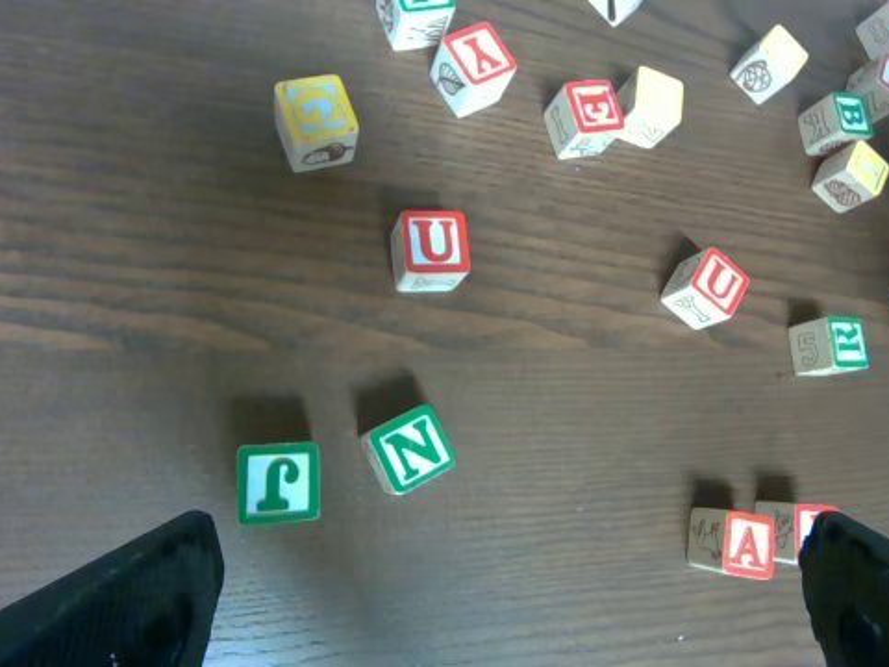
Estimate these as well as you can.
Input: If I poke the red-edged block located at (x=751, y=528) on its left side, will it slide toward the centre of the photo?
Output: no
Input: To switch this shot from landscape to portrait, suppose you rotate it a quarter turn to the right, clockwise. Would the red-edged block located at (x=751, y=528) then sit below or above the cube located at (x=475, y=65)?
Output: below
